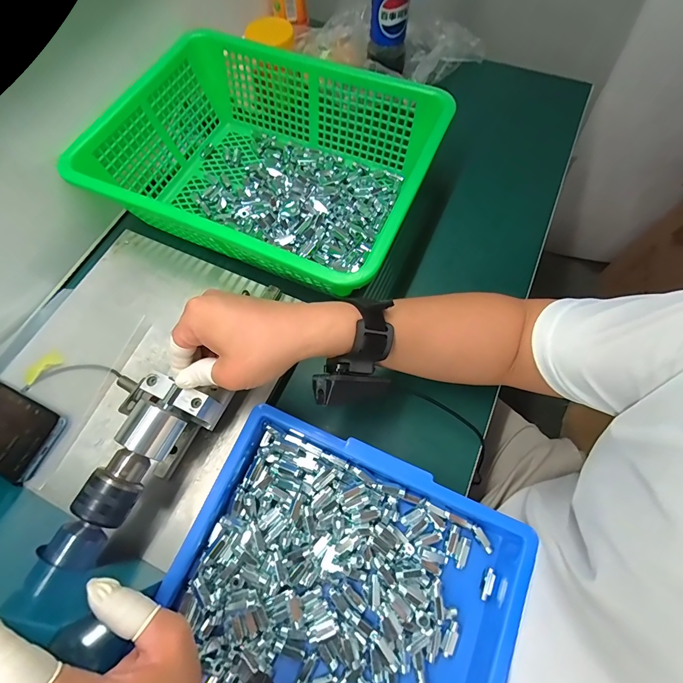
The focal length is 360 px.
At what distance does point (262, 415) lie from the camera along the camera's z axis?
1.218 ft

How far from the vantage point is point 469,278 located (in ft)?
4.298

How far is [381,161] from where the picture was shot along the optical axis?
0.542 metres

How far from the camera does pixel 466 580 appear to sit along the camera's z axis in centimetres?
33.8

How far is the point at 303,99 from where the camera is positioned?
52.2 cm

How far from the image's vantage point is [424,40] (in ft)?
2.085

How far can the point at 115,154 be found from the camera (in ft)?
1.531

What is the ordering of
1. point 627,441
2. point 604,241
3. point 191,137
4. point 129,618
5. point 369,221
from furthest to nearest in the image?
point 604,241, point 191,137, point 369,221, point 627,441, point 129,618

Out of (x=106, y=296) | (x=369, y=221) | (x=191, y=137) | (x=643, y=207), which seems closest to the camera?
(x=106, y=296)

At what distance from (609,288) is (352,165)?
3.242ft

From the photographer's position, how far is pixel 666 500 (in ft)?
0.691

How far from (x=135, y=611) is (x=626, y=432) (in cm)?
35.3

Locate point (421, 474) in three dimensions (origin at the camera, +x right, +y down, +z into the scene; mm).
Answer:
(76, 127, 344)

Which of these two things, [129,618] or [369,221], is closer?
[129,618]

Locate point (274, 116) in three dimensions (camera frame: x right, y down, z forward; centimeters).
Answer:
(-10.4, -35.0, 56.2)

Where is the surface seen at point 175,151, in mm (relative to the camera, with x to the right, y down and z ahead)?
(-247, -284, 540)

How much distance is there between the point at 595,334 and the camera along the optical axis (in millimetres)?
273

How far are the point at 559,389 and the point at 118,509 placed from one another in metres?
0.376

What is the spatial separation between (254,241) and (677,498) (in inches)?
14.76

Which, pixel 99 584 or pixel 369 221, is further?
pixel 369 221

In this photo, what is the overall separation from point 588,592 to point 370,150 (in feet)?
1.821

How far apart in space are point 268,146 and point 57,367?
0.428m

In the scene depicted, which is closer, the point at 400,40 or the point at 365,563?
the point at 365,563
